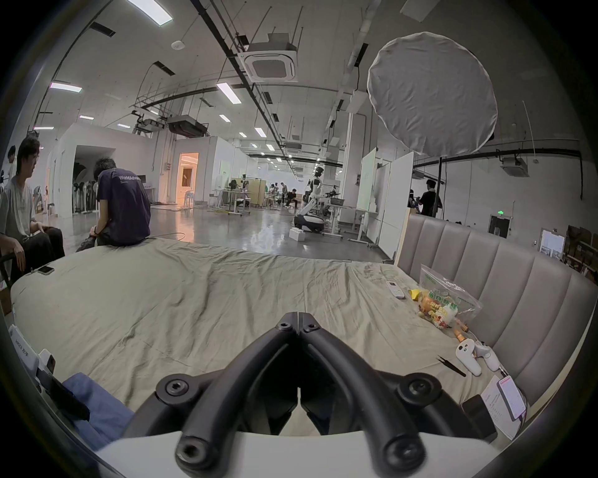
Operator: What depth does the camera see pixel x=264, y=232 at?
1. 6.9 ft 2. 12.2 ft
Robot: 2
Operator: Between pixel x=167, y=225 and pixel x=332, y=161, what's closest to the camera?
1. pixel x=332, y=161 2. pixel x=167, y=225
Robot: 2
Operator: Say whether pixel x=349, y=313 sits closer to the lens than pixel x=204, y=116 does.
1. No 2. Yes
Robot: 2
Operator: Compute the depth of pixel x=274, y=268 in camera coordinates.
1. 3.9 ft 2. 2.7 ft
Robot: 2
